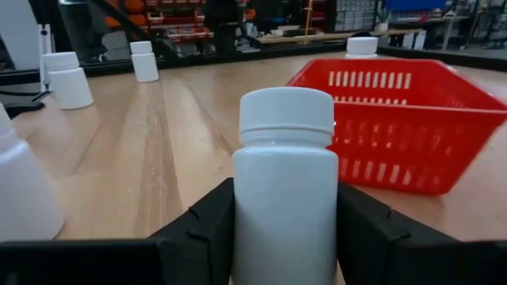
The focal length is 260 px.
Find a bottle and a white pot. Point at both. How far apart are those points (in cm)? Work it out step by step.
Bottle: at (286, 165), depth ≈ 8.0 cm
White pot: at (383, 26), depth ≈ 270.1 cm
Offset across the image ≈ 185.2 cm
Depth offset = 270.1 − 8.0 = 262.1 cm
Straight-line distance = √(offset across the image² + depth offset²) = √(185.2² + 262.1²) = 320.9 cm
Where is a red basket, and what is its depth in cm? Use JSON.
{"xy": [417, 119], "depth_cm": 12.5}
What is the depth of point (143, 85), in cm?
46.8
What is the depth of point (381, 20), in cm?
270.3
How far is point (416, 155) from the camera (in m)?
0.137
